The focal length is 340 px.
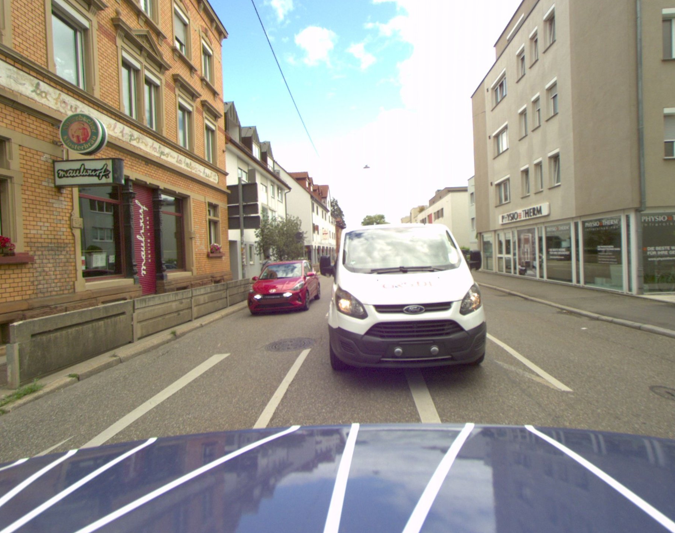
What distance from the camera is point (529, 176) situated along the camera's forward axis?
15.4 meters

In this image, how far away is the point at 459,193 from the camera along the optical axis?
147 feet

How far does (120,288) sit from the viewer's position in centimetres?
870

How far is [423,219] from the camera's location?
68557 millimetres

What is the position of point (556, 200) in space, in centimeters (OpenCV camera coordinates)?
(864, -257, 1272)

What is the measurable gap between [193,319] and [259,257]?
1724 centimetres

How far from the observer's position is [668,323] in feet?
21.1

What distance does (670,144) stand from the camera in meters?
8.88

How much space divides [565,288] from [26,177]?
14901 mm

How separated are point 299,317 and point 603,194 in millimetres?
10130

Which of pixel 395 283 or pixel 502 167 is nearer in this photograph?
pixel 395 283

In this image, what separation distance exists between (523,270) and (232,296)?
13.6m

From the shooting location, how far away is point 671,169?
8.76 meters

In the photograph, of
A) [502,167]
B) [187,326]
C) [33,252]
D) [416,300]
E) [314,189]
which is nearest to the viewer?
[416,300]

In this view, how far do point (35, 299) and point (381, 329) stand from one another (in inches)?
261

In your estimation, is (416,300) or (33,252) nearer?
(416,300)

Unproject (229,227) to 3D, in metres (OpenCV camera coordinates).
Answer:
(-4.91, -1.82, 15.83)

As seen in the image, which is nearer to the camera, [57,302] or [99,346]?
[99,346]

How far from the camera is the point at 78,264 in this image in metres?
7.57

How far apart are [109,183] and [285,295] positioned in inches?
183

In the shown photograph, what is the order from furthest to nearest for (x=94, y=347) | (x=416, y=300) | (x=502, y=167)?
(x=502, y=167) > (x=94, y=347) > (x=416, y=300)

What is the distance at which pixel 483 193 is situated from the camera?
2068 centimetres

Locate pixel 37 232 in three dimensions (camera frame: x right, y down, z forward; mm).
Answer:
(-5556, -641, 6609)
